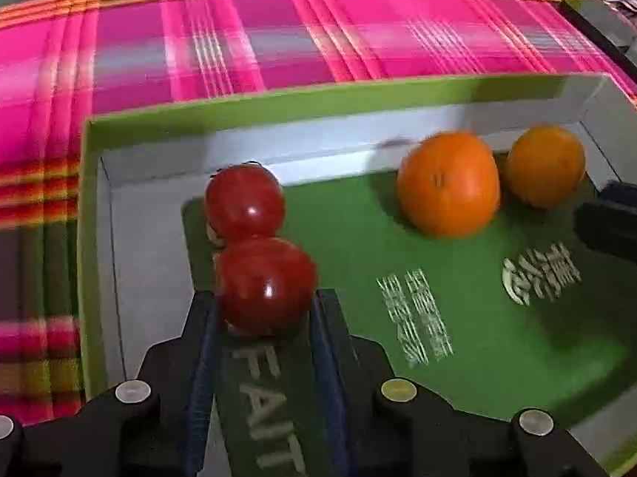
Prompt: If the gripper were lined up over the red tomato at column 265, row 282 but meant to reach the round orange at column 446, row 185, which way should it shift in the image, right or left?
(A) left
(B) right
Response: B

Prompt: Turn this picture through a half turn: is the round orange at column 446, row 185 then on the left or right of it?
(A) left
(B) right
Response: A

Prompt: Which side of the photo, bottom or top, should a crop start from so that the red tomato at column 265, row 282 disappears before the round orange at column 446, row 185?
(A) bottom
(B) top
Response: A

